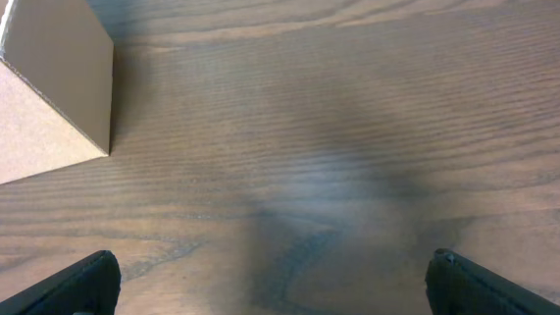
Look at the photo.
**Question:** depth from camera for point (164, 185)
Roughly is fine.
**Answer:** That's 22 cm.

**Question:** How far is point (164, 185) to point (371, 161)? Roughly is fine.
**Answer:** About 14 cm, straight-line.

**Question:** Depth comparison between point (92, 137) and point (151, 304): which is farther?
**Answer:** I'd go with point (92, 137).

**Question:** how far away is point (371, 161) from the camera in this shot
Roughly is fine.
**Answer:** Maybe 21 cm.

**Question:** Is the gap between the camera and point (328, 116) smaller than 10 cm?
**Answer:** Nope.

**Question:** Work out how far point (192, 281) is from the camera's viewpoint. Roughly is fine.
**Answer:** I'd estimate 18 cm.

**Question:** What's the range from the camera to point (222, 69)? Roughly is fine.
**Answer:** Somewhere near 27 cm.

